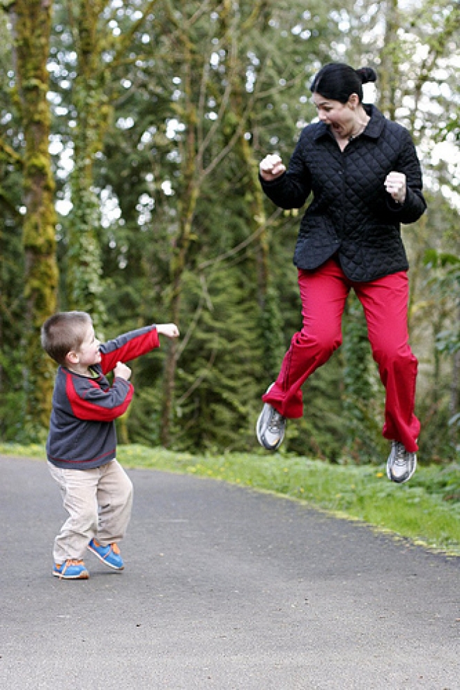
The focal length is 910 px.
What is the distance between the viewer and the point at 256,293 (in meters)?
26.7

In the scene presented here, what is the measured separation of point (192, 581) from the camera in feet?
16.5

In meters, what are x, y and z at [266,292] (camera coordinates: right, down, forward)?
(1.04, -1.51, 26.09)

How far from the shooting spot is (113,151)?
26.8 meters

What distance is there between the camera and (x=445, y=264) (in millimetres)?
7715

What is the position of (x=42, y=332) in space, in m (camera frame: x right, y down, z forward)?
(-1.07, -0.07, 5.23)

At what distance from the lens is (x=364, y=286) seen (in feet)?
17.2

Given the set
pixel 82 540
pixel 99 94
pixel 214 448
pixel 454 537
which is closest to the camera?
pixel 82 540

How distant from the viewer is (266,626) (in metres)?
4.06

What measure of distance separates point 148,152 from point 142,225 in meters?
2.35

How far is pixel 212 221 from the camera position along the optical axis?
87.0 ft

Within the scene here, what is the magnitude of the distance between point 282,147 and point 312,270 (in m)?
21.2

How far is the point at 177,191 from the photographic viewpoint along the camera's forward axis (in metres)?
25.7

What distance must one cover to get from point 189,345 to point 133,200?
483 centimetres

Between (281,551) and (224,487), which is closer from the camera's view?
(281,551)

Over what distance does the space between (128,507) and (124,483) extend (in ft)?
0.49

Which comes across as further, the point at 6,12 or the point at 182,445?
the point at 182,445

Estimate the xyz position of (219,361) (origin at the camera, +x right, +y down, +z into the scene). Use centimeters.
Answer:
(-30, 45, 2572)

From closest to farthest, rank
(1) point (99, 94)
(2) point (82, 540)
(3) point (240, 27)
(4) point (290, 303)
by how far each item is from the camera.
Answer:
(2) point (82, 540) < (1) point (99, 94) < (3) point (240, 27) < (4) point (290, 303)

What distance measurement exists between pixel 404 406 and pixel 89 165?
13.5 meters

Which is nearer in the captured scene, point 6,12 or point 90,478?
point 90,478

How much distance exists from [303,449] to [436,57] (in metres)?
10.2

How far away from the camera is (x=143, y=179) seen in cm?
2645
